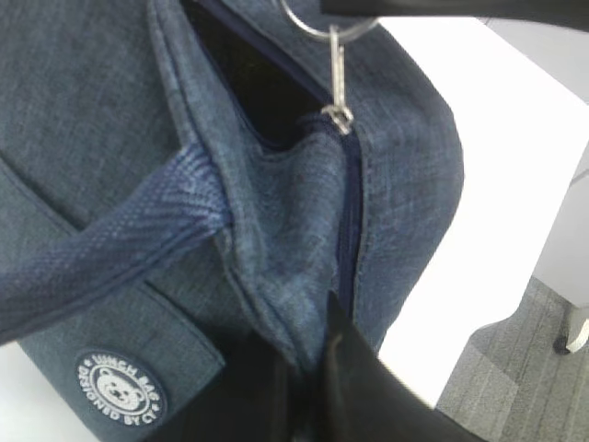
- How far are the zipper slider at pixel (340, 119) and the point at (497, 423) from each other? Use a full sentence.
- The Euclidean distance from the zipper slider at pixel (340, 119) to the point at (497, 423) measures 1.259 meters.
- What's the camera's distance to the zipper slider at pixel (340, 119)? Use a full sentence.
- The photo places the zipper slider at pixel (340, 119) at a depth of 0.115 meters.
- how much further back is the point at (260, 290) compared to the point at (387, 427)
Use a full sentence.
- The range offset of the point at (260, 290) beyond the point at (387, 427) is 0.025 meters.
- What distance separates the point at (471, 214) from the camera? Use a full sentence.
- The depth of the point at (471, 214) is 0.396 meters.
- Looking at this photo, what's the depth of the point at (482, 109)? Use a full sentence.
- By my estimate, the point at (482, 109) is 0.492 meters from the camera.
